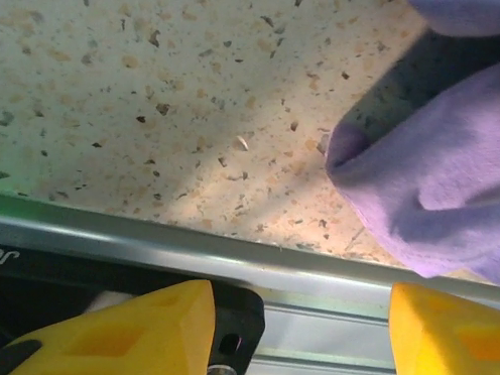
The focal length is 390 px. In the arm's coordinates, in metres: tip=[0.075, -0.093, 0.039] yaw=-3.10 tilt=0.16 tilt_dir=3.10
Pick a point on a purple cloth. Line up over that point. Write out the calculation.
Purple cloth: pixel (493, 183)
Where the gripper would land: (284, 220)
Error right in the image ≈ 0.055 m
Error up in the image ≈ 0.018 m
Image right, in the arm's axes = (cos(yaw), sin(yaw)) = (cos(-3.10), sin(-3.10)) = (-0.999, -0.042)
Image up, in the arm's axes = (-sin(yaw), cos(yaw)) = (0.042, -0.999)
Move = error right · image right + error up · image up = 0.055 · (-0.999, -0.042) + 0.018 · (0.042, -0.999) = (-0.054, -0.020) m
Target = tip + move = (0.075, -0.093) + (-0.054, -0.020) = (0.021, -0.113) m
Distance to move = √((-0.054)² + (-0.020)²) = 0.058 m
Lined up before moving (within 0.02 m)? 0.058 ≥ 0.02, so no
